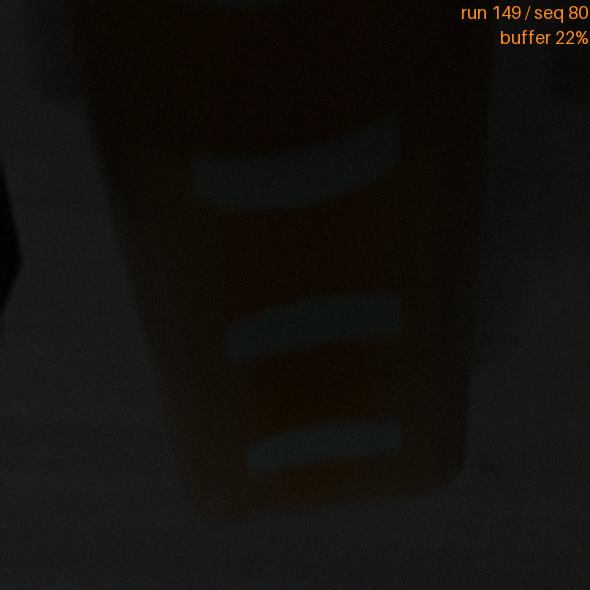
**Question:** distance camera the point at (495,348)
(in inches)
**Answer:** 4.0 inches

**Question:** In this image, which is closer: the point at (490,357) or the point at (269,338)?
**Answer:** the point at (269,338)

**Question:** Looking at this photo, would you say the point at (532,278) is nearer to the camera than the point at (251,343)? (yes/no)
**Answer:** no

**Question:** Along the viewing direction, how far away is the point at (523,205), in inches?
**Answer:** 3.4 inches

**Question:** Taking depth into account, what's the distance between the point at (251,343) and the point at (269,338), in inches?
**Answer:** 0.1 inches

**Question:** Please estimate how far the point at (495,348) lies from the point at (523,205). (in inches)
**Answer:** 0.9 inches

